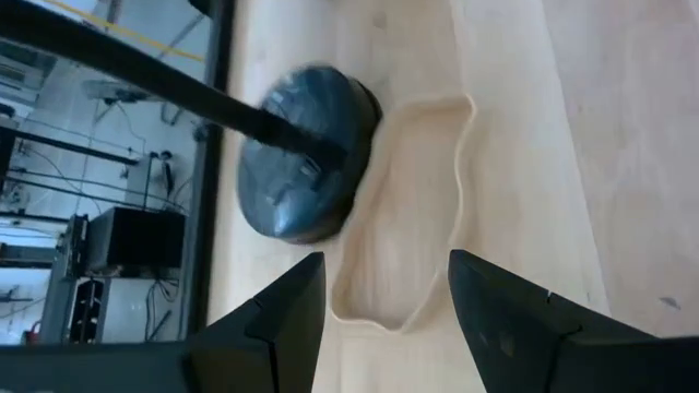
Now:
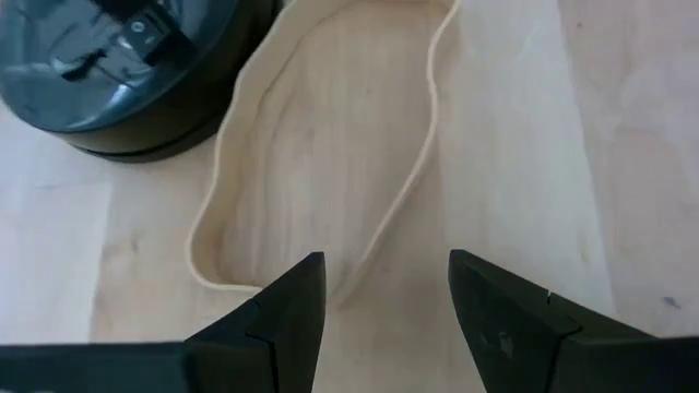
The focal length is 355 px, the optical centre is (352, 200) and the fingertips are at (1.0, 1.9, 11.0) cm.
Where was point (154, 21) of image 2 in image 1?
[312, 165]
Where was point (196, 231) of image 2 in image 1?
[336, 287]
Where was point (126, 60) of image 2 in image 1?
[301, 190]
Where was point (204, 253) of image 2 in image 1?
[338, 300]
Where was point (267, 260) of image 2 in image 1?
[377, 301]
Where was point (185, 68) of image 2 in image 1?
[330, 192]
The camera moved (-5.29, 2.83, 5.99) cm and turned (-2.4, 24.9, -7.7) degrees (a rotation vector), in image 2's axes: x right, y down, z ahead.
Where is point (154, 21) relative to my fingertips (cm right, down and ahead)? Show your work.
Match in image 1: (312, 165)
Lens distortion: small
Corrected for the turn = (312, 165) rotated by (2.4, -24.9, 7.7) degrees = (143, 125)
Shift in y = 125 - 21 = 104 px
Pixels from centre = 125 - 200 = -75 px
Depth = (focal length × move down - pixels from centre × move ahead) / shift = (355 × 2.83 - (-75) × 5.99) / 104 = (1004.65 - (-449.25)) / 104 = 1453.9 / 104 = 14.0 cm
Right of the camera ≈ -8.0 cm
Down from the camera ≈ -7.2 cm
From the fingertips = (right, down, depth) - fingertips = (-8.0, -7.2, 14.0) - (1.0, 1.9, 11.0) = (-9.0, -9.1, 3.0) cm
Would the fingertips close on that exact spot? no
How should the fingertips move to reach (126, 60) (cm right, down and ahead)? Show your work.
Match in image 1: (301, 190)
Lens distortion: small
Corrected for the turn = (301, 190) rotated by (2.4, -24.9, 7.7) degrees = (124, 152)
Shift in y = 152 - 60 = 92 px
Pixels from centre = 152 - 200 = -48 px
Depth = (focal length × move down - pixels from centre × move ahead) / shift = (355 × 2.83 - (-48) × 5.99) / 92 = (1004.65 - (-287.52)) / 92 = 1292.17 / 92 = 14.0 cm
Right of the camera = (x - centre x) × depth / focal length = (126 - 352) × 14.0 / 355 = -8.9 cm
Down from the camera = (y - centre y) × depth / focal length = (60 - 200) × 14.0 / 355 = -5.5 cm
From the fingertips = (right, down, depth) - fingertips = (-8.9, -5.5, 14.0) - (1.0, 1.9, 11.0) = (-9.9, -7.4, 3.0) cm
Would the fingertips close on that exact spot? no
